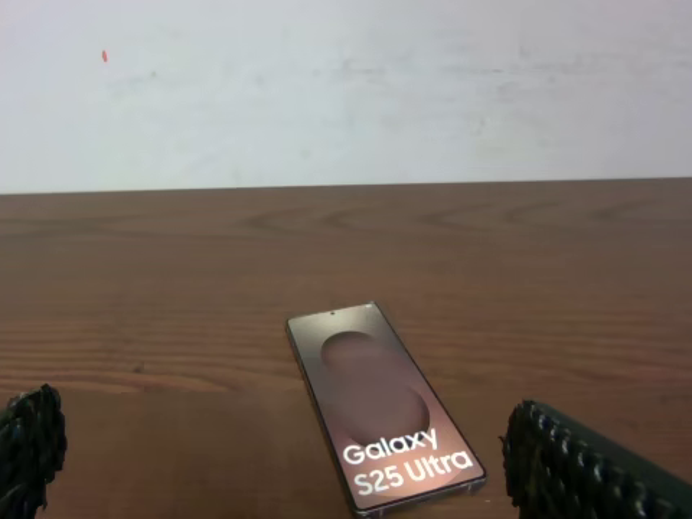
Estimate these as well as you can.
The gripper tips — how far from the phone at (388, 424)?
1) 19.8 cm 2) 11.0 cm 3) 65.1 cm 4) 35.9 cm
1) 19.8 cm
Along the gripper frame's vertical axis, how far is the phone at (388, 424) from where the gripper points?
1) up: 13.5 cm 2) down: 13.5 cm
2) down: 13.5 cm
